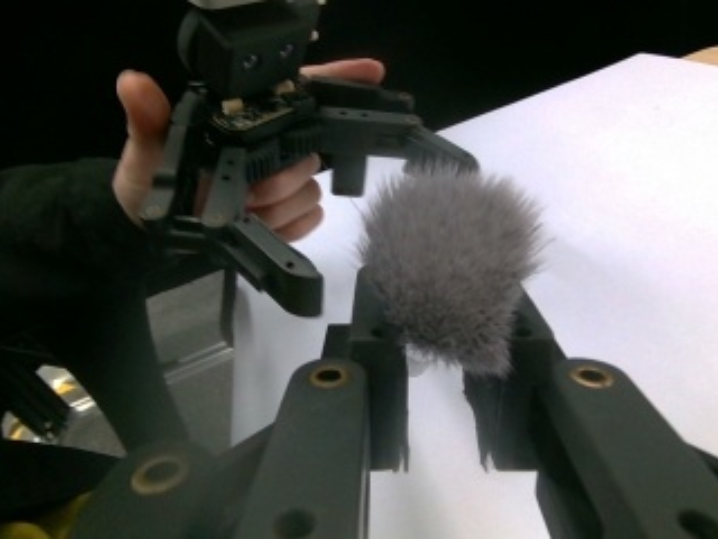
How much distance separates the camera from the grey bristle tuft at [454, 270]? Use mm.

72 mm.

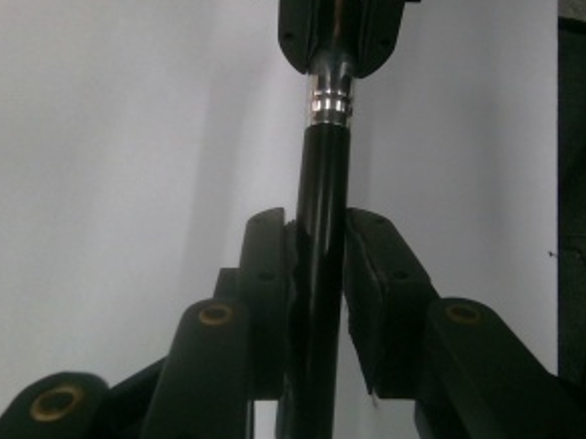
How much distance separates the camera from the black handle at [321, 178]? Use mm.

92 mm.

